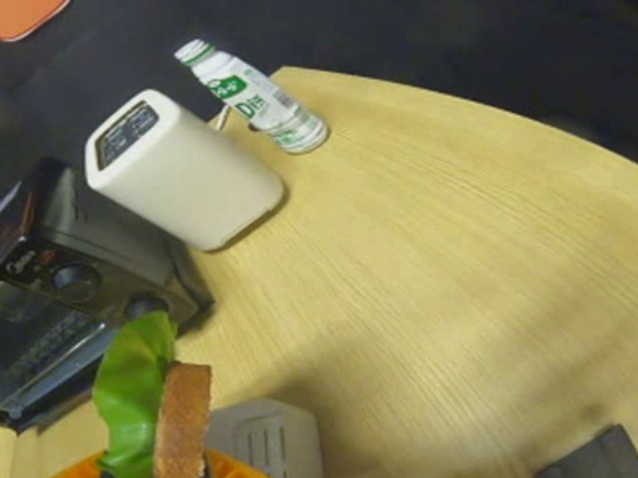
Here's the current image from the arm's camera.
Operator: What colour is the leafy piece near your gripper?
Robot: The leafy piece is bright green.
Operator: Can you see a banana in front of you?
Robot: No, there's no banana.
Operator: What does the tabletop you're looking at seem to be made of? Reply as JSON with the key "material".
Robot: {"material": "wood"}
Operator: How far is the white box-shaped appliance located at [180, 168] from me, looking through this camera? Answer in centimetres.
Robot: Roughly 36.1 centimeters
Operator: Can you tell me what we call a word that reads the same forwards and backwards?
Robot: A word that reads the same in both directions is called a palindrome.
